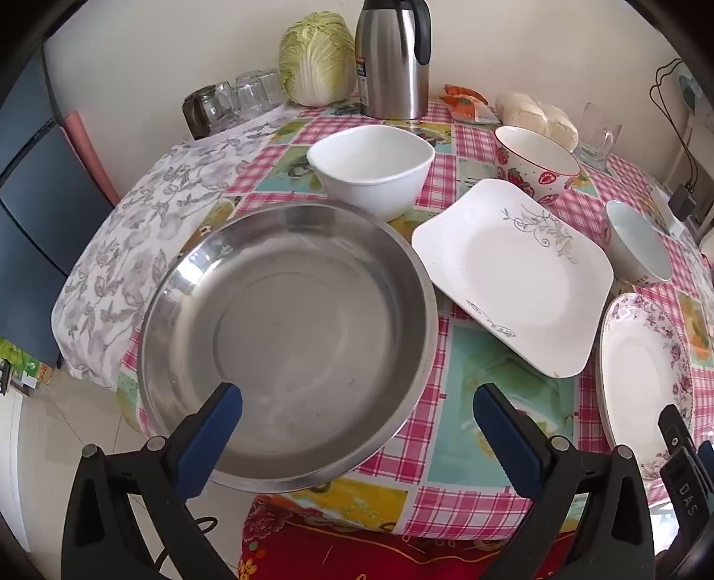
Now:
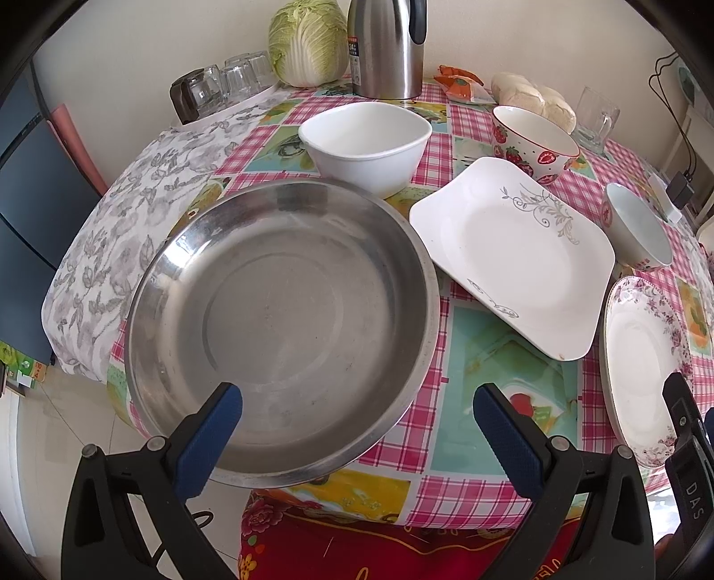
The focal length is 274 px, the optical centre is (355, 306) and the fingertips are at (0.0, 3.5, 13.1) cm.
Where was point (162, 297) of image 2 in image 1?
[174, 310]
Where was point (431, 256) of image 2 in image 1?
[431, 278]
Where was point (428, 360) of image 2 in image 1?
[426, 376]
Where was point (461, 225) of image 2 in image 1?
[462, 247]
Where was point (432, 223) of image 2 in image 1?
[433, 245]
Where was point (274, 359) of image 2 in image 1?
[281, 372]
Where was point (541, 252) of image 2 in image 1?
[540, 272]
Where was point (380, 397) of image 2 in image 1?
[381, 410]
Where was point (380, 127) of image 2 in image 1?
[385, 151]
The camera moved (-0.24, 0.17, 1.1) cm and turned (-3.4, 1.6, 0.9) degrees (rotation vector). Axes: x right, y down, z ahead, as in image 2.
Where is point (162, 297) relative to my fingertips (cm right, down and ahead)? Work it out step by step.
Match in image 1: (174, 310)
Lens distortion: too large to triangulate
Depth by eye ≈ 19.5 cm
Right of the camera ≈ -16.8 cm
Down from the camera ≈ -0.8 cm
From the fingertips = (right, down, depth) − fingertips = (-16.8, -0.8, 19.5) − (0.0, 3.5, 13.1) = (-16.8, -4.3, 6.4) cm
Would the fingertips close on that exact spot? no
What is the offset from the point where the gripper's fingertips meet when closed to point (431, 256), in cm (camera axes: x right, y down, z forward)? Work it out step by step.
Match in image 1: (431, 278)
Lens distortion: small
Corrected for the turn = (431, 278) rotated by (3.4, -1.6, -0.9) degrees = (423, 261)
Disparity in x = 423 − 431 = -8 px, too small to triangulate
Depth by eye ≈ 17.4 cm
Right of the camera ≈ 5.0 cm
Down from the camera ≈ -3.3 cm
From the fingertips = (right, down, depth) − fingertips = (5.0, -3.3, 17.4) − (0.0, 3.5, 13.1) = (5.0, -6.8, 4.3) cm
Would the fingertips close on that exact spot? no
